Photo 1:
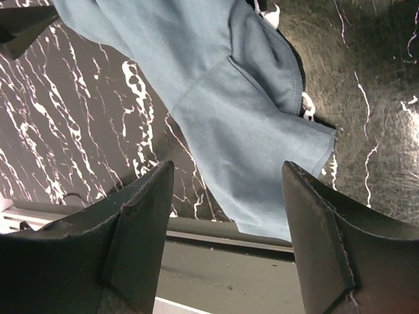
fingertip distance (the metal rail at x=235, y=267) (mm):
273
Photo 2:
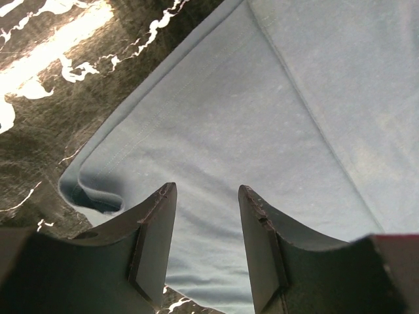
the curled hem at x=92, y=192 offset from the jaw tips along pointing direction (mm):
32
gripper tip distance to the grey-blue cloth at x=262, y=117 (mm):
109
